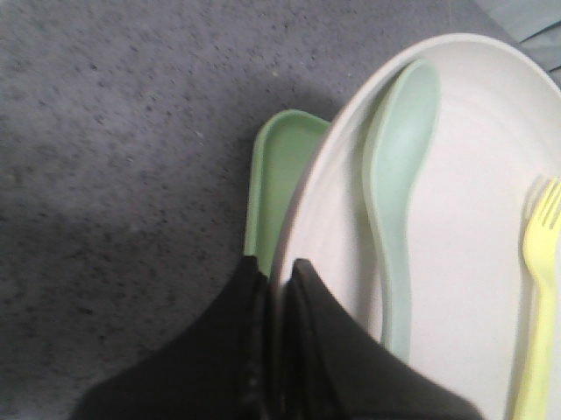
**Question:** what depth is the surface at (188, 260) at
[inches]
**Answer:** about 8.3 in

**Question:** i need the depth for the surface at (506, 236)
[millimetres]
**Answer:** about 213 mm

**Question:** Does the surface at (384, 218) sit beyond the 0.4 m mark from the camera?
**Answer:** no

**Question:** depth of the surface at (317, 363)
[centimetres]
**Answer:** about 7.4 cm

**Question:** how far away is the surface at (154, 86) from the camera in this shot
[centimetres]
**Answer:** about 22.0 cm

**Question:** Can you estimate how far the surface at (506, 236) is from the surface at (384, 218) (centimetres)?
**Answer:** about 9.0 cm

